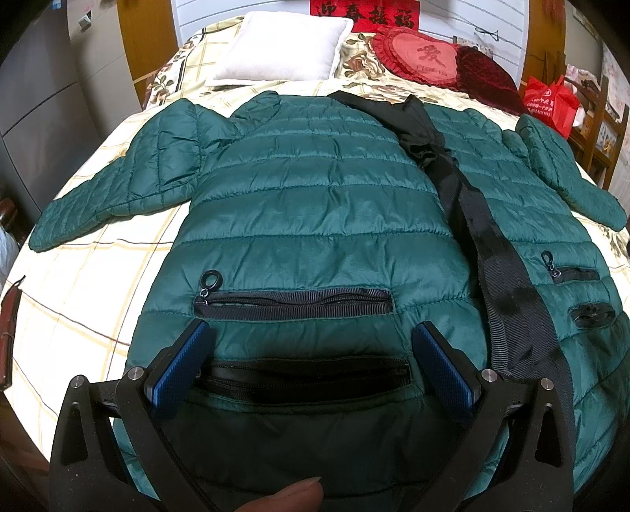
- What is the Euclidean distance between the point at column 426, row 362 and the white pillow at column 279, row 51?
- 0.820 m
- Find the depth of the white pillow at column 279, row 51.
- 0.537 m
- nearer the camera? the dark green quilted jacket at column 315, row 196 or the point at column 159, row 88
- the dark green quilted jacket at column 315, row 196
